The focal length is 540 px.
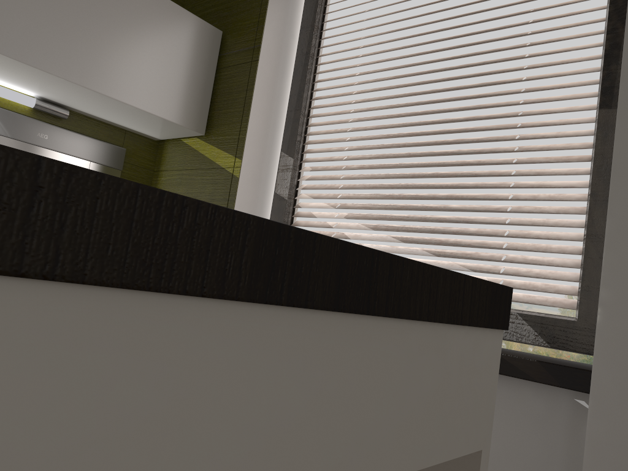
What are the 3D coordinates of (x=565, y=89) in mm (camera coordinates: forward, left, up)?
(11723, -5413, 3140)

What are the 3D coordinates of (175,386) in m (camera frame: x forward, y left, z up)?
(0.30, 0.08, -0.08)

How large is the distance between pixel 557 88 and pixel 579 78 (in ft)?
39.0

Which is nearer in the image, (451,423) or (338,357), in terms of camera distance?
(338,357)

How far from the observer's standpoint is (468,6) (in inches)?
450

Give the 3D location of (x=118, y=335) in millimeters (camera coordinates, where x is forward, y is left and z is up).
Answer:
(274, 98, -50)

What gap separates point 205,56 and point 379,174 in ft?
2.82

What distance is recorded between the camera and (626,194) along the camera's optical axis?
42.4 inches

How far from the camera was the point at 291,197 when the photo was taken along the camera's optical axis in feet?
6.71

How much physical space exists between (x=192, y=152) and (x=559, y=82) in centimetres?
1151

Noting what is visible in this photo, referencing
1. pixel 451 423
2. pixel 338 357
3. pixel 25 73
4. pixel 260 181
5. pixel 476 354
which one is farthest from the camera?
pixel 260 181

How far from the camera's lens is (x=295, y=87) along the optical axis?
2.11 meters

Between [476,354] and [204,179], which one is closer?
[476,354]

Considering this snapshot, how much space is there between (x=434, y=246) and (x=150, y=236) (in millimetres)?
10926

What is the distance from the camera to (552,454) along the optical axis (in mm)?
1182

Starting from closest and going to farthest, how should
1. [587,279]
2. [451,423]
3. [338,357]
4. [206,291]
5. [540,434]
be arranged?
[206,291], [338,357], [451,423], [540,434], [587,279]

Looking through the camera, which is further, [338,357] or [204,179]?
[204,179]

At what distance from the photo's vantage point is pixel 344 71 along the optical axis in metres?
10.8

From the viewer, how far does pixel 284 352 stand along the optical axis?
1.21 feet

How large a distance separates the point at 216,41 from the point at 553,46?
1156cm

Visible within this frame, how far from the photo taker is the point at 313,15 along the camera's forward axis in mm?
2120

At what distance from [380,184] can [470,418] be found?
4.23 ft

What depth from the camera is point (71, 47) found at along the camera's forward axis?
1.73 meters
